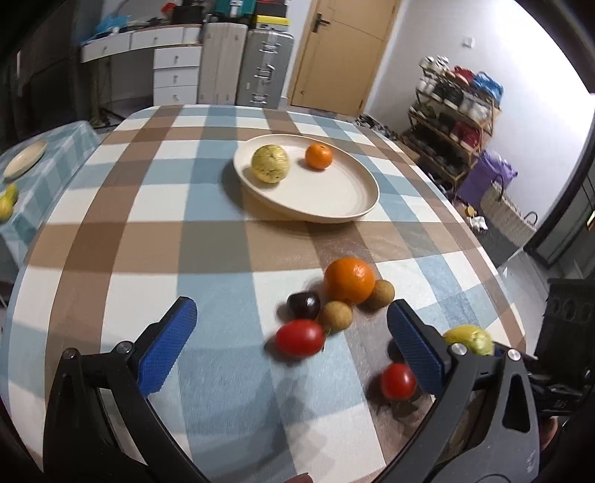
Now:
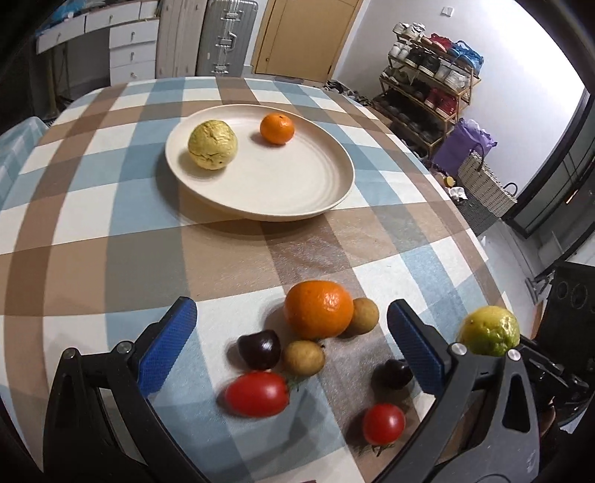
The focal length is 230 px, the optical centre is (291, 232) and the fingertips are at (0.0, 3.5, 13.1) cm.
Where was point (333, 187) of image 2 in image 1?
[362, 202]
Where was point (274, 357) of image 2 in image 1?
[315, 311]
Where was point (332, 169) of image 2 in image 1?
[361, 189]
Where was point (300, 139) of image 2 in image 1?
[336, 166]
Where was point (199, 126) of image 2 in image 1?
[261, 148]
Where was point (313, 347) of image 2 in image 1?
[344, 305]
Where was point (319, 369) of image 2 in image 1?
[348, 324]
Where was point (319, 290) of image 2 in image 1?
[351, 262]
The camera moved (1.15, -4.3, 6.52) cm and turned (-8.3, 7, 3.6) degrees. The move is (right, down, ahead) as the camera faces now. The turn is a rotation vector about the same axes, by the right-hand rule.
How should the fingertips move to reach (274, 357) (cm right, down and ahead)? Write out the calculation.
Same point in image 1: (315, 311)
Lens distortion: too large to triangulate
Depth: about 13.3 cm
Right of the camera: about -1.1 cm
Down from the camera: about 8.2 cm
Offset = (right, down, depth) - fingertips = (-1.1, 8.2, 13.3) - (0.0, 3.5, 13.1) = (-1.1, 4.7, 0.2) cm
Between the fingers? no
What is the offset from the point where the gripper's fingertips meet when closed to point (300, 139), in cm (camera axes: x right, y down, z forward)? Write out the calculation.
Same point in image 1: (336, 166)
Lens distortion: too large to triangulate
Depth: about 32.9 cm
Right of the camera: about 1.3 cm
Down from the camera: about -14.2 cm
Offset = (right, down, depth) - fingertips = (1.3, -14.2, 32.9) - (0.0, 3.5, 13.1) = (1.3, -17.7, 19.8) cm
Between the fingers? no
